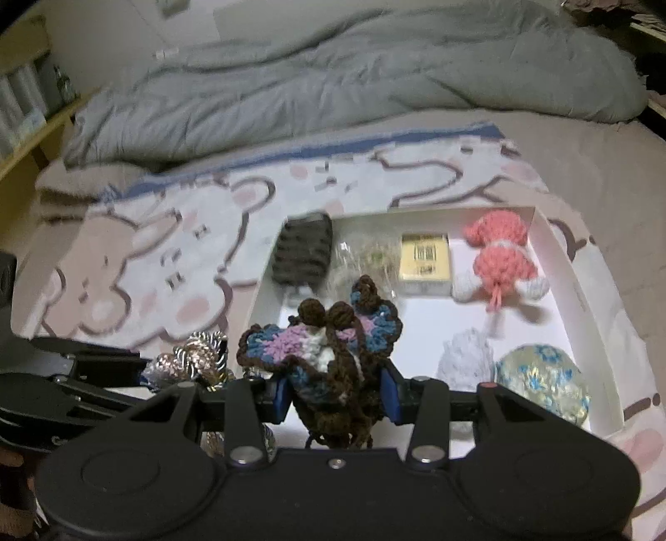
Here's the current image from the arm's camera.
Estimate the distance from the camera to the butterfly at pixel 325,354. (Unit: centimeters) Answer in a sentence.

Seen from the camera, the butterfly at pixel 325,354 lies at a depth of 11.8 cm.

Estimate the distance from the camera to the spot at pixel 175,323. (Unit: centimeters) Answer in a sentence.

Seen from the camera, the spot at pixel 175,323 lies at a depth of 35.5 cm.

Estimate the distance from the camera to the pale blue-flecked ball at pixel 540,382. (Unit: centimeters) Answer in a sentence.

Seen from the camera, the pale blue-flecked ball at pixel 540,382 lies at a depth of 20.2 cm.

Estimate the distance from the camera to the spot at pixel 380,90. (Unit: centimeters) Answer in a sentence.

Seen from the camera, the spot at pixel 380,90 lies at a depth of 61.4 cm.

